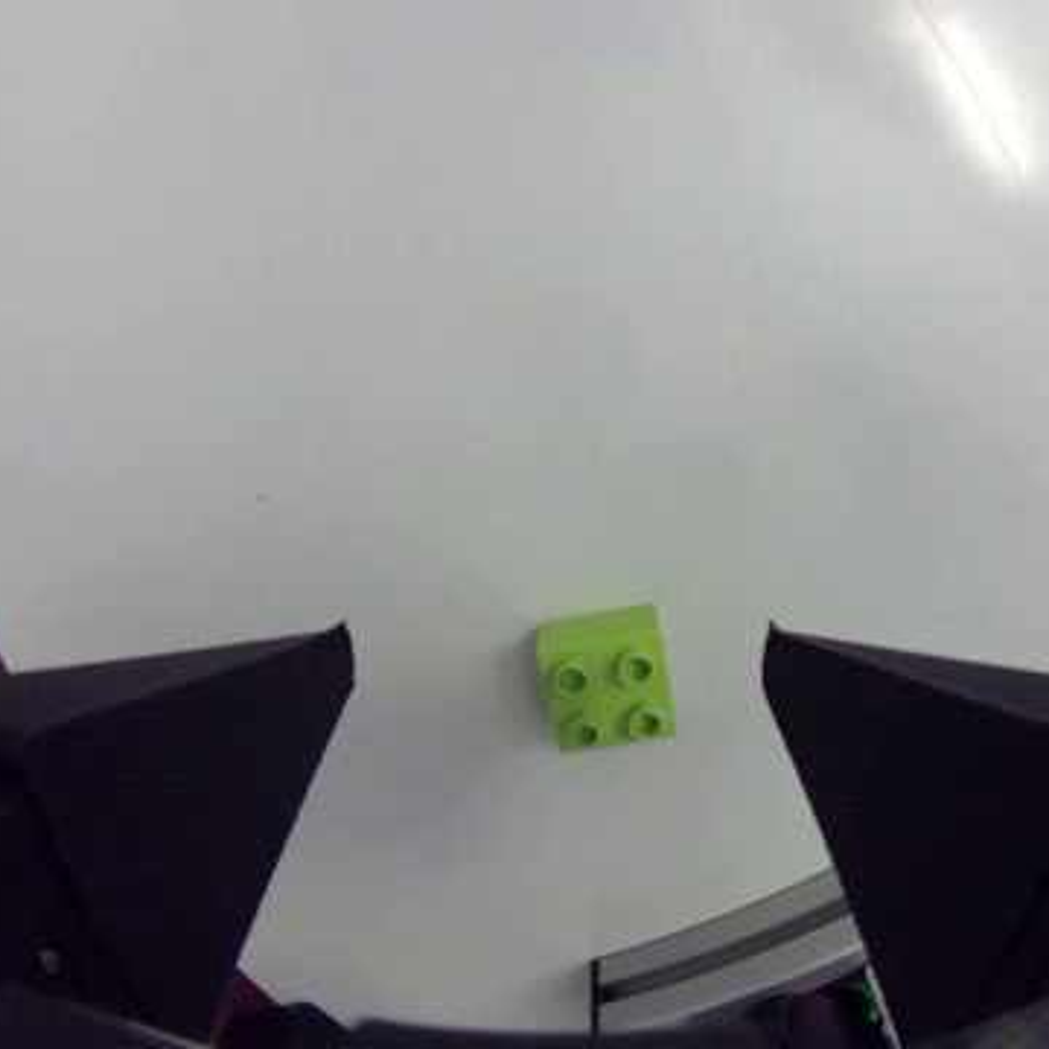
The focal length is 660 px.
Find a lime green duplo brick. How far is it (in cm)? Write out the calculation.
Position in the image: (598, 651)
Edges: (543, 689), (664, 670)
Size in the image = √((664 − 543)² + (689 − 670)²) = 122 px
Physical size ≈ 3.0 cm
Depth = focal length × physical size ÷ size in the image = 660 × 3.0 ÷ 122 = 16.2 cm
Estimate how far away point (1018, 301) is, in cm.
15.3
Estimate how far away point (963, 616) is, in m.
0.170
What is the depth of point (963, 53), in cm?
14.0
